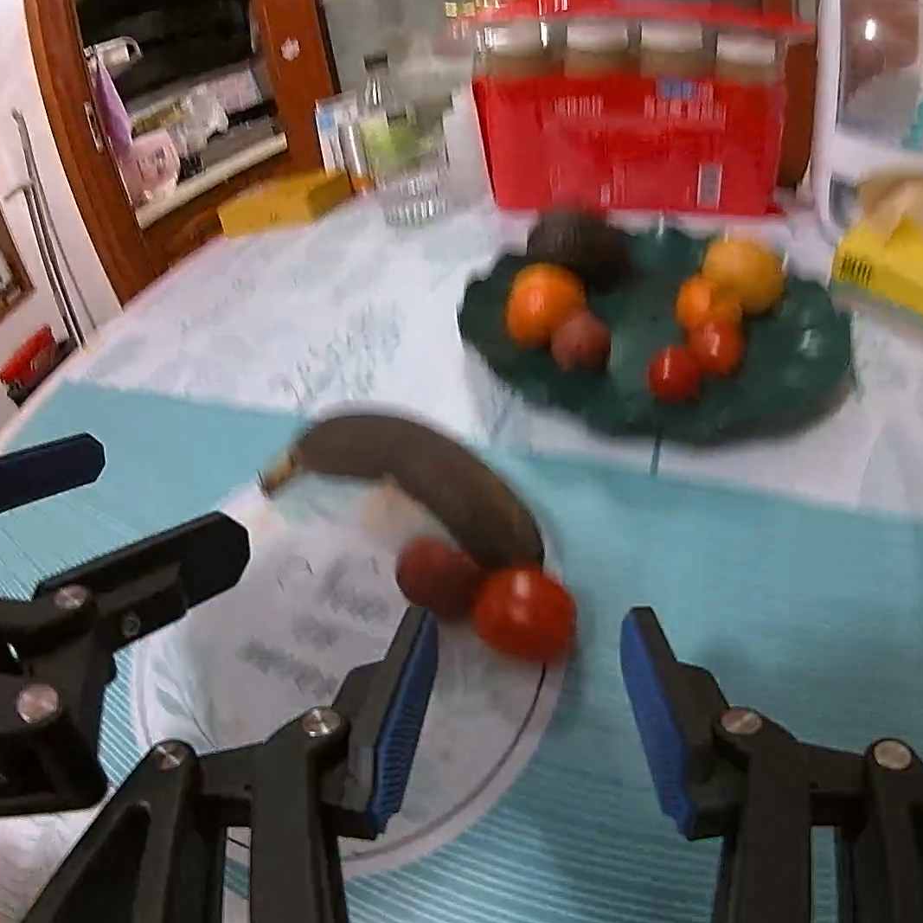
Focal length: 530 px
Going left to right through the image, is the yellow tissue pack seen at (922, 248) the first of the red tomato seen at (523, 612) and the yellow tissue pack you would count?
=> No
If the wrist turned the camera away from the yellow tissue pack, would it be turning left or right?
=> Left
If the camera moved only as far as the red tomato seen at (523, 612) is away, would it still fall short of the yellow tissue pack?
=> Yes
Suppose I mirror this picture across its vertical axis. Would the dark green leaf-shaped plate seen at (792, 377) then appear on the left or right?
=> Left
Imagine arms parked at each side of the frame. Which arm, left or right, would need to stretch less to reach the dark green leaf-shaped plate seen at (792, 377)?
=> Right
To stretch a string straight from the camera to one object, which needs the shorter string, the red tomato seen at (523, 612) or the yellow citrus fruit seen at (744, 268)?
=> The red tomato
